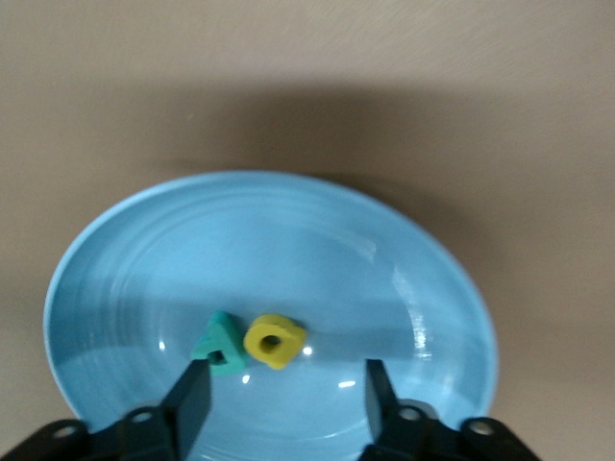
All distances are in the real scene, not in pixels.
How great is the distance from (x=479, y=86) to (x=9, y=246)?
0.701 feet

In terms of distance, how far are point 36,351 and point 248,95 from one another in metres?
0.182

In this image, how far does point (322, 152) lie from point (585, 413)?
0.639 ft

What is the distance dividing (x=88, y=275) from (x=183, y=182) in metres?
0.067

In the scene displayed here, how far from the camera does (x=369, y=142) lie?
0.468 feet

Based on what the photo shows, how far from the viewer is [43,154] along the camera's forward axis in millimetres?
153

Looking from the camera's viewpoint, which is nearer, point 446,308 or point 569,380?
point 446,308

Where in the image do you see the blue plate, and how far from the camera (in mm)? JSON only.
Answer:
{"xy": [384, 250], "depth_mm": 152}

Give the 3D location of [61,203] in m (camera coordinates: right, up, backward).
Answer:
(-0.109, 0.014, -0.162)

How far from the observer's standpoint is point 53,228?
167 millimetres

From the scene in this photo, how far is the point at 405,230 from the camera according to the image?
13.7cm

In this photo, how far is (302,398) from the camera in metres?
0.194

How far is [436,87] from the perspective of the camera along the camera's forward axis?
5.21 inches

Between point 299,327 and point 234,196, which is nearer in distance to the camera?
point 234,196

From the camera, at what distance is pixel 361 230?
0.149m

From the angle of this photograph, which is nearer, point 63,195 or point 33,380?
point 63,195

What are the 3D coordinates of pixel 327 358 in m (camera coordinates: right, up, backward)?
(0.008, -0.061, -0.182)

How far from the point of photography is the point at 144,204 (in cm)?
14.1
